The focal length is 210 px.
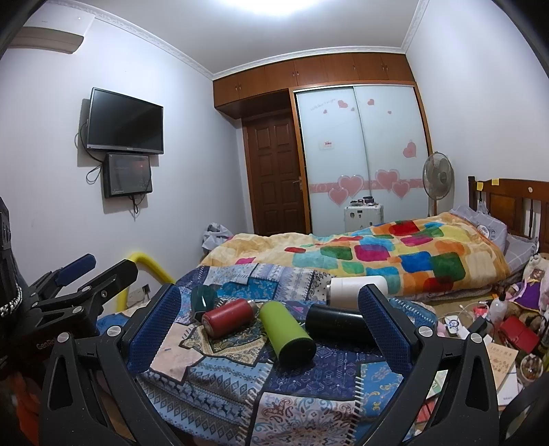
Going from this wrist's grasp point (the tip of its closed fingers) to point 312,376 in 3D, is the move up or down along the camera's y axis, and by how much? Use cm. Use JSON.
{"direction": "down", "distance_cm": 19.6}

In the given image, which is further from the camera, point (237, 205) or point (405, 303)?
point (237, 205)

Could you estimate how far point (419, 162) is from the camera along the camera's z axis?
1.806 meters

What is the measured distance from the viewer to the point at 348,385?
23.7 cm

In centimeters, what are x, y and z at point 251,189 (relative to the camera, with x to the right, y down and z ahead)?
(-25.6, -57.7, 313.8)

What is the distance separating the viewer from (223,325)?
401 mm

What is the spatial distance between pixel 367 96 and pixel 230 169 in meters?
1.994

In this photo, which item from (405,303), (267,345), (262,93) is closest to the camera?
(267,345)

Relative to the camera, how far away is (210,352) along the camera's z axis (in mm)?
356

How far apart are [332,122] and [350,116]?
0.733 ft

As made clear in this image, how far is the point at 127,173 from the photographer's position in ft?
3.843

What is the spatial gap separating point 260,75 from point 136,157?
1.830 meters

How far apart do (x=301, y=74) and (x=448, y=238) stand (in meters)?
2.254

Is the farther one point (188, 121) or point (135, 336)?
point (188, 121)

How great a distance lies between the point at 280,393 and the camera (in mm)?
240

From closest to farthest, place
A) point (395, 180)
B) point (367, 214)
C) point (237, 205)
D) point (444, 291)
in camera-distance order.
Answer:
point (444, 291), point (367, 214), point (395, 180), point (237, 205)

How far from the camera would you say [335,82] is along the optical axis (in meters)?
1.888

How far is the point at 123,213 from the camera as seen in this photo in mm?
1217

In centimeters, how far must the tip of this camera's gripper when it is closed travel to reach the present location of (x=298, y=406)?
23.1

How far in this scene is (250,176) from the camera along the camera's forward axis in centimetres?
310.0

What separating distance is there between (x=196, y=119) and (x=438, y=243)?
2412 mm

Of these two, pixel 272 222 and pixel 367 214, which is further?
pixel 272 222

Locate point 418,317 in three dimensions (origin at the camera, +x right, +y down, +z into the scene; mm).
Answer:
(390, 235, 415)

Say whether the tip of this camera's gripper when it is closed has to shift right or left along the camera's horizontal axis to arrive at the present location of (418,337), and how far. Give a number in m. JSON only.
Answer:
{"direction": "right", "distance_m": 0.059}

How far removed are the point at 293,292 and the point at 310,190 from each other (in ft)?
5.740

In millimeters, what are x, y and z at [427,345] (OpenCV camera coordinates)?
(60, 44, 53)

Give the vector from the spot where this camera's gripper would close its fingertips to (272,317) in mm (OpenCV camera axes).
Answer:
(6, 134, 252)
